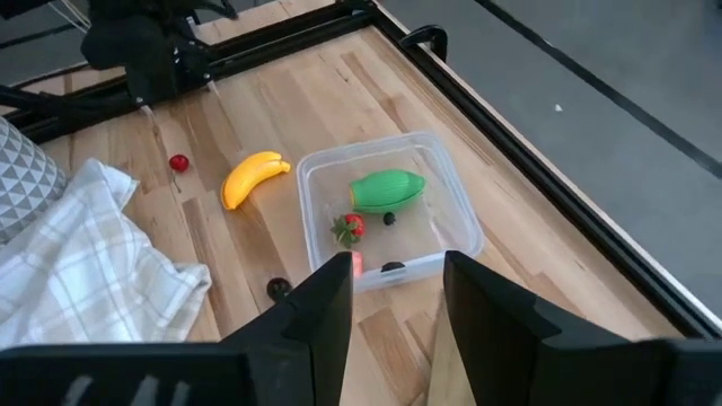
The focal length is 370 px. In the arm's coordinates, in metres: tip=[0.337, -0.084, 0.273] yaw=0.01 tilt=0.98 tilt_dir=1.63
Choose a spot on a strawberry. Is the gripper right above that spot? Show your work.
Strawberry: pixel (348, 227)
Going straight down, the gripper lands at: (401, 400)
Gap right in the picture ≈ -0.050 m
Gap up in the picture ≈ 0.168 m
Picture right, in the arm's axes = (cos(yaw), sin(yaw)) = (cos(0.01), sin(0.01)) = (1.000, 0.010)
Picture up, in the arm's axes = (-sin(yaw), cos(yaw)) = (-0.010, 1.000)
Move = gap right × picture right + gap up × picture up = -0.050 × (1.000, 0.010) + 0.168 × (-0.010, 1.000) = (-0.052, 0.168) m
Target = tip + move = (0.337, -0.084) + (-0.052, 0.168) = (0.285, 0.084) m
Distance to move = √((-0.052)² + 0.168²) = 0.176 m
Lined up (within 0.02 m)? 0.176 ≥ 0.02, so no
